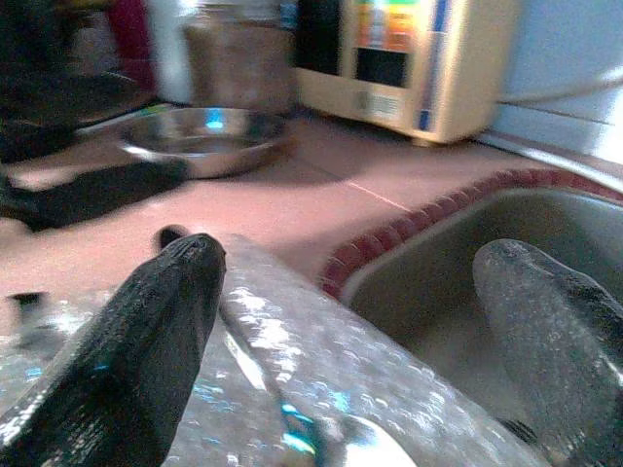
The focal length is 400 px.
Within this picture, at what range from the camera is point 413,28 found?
352mm

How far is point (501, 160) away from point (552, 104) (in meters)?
0.110

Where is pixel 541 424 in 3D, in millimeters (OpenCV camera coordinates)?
(43, 37, 71)

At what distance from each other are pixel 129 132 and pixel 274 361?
32.6 cm

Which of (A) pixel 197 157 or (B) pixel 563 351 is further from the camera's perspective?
(A) pixel 197 157

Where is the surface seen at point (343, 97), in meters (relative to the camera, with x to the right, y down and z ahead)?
(0.036, -0.145, 0.432)

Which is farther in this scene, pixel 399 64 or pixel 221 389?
pixel 399 64

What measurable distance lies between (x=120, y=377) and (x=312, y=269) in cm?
18.0

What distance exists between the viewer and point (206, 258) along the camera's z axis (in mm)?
91

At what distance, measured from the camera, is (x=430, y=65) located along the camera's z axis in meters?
0.357

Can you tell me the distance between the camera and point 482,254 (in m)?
0.096

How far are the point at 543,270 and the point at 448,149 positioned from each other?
1.176 feet

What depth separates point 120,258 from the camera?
235 mm

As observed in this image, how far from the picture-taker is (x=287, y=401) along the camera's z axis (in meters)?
0.128

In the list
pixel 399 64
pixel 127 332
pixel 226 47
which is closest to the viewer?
pixel 127 332

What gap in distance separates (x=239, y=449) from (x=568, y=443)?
8.7 centimetres

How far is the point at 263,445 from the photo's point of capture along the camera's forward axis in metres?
0.116

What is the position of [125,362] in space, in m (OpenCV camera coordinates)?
(-0.028, 0.020, 0.058)

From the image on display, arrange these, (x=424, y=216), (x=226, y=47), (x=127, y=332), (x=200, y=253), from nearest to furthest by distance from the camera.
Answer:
(x=127, y=332), (x=200, y=253), (x=424, y=216), (x=226, y=47)

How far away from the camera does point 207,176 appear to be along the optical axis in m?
0.337

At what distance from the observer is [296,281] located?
180mm

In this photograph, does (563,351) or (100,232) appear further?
(100,232)
